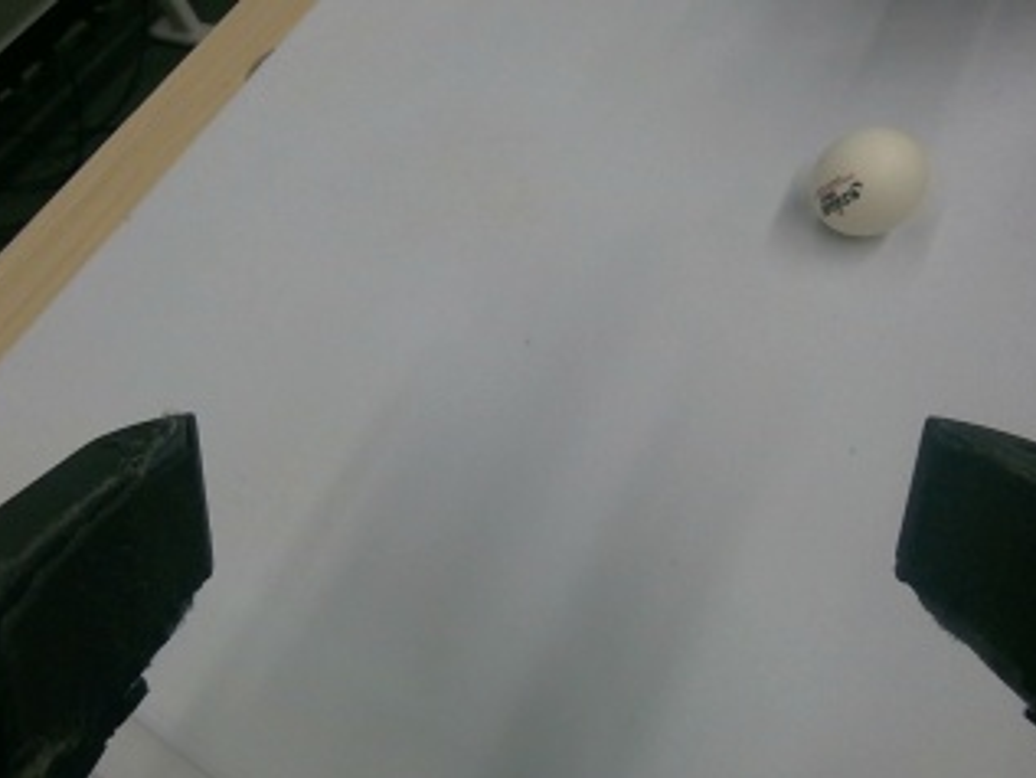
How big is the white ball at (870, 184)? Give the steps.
Actual size ~ 3.8 cm
Edges: (870, 129), (870, 233)
Size in the image = 233 - 129 = 104 px
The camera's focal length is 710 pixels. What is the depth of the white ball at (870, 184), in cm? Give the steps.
Distance = focal length * actual size / size in the image = 710 * 3.8 / 104 = 25.9 cm
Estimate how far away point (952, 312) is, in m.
0.259
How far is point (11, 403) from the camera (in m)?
0.345
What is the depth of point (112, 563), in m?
0.067
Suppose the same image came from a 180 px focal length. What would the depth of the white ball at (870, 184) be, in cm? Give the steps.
Distance = focal length * actual size / size in the image = 180 * 3.8 / 104 = 6.6 cm
